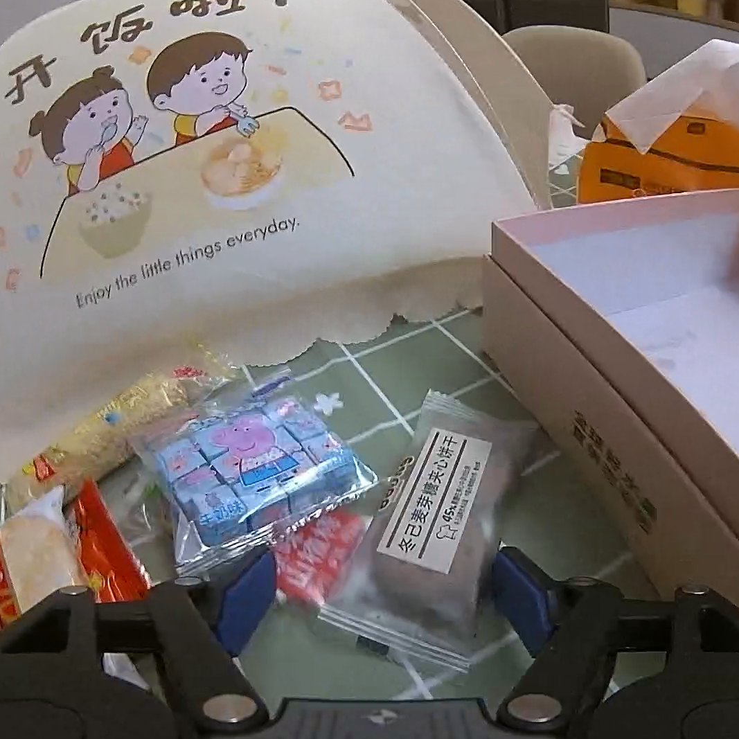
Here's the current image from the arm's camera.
**Question:** I'm about to grab the red packet at (309, 555). How wide is it (cm)?
**Answer:** 2.2cm

**Question:** Camera-to-cream food cover at (251, 164) range (cm)?
**Answer:** 21.7cm

